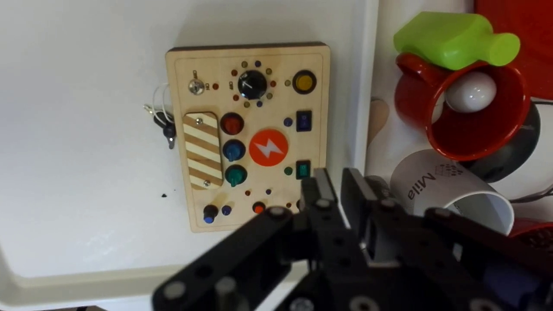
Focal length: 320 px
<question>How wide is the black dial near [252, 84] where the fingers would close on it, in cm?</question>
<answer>About 2.7 cm.</answer>
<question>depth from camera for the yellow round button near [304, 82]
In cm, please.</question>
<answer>About 29.7 cm.</answer>
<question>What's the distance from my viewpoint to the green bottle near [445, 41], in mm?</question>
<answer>About 247 mm.</answer>
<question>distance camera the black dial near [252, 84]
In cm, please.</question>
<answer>About 28.5 cm.</answer>
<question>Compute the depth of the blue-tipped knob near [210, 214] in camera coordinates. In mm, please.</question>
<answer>About 331 mm.</answer>
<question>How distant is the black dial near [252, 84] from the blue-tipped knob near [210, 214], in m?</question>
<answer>About 0.142 m.</answer>
